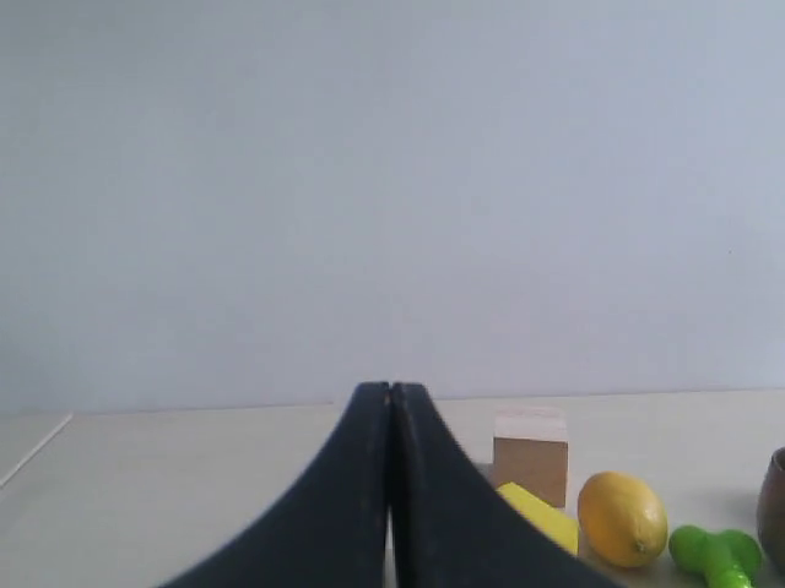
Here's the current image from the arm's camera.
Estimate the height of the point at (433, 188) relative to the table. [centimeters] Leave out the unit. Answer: 24.7
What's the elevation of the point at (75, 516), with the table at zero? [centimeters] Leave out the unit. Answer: 0.0
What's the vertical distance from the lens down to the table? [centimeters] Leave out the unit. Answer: 32.2
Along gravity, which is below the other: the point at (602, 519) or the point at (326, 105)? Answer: point at (602, 519)
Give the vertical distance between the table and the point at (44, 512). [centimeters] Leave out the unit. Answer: 0.0
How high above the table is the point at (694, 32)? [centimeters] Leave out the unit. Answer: 38.8
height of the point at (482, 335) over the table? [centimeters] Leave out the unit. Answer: 7.7
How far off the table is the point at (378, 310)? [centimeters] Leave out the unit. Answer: 11.1
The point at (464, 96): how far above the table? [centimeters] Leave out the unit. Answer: 33.9
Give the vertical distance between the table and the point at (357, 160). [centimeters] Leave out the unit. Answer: 28.0
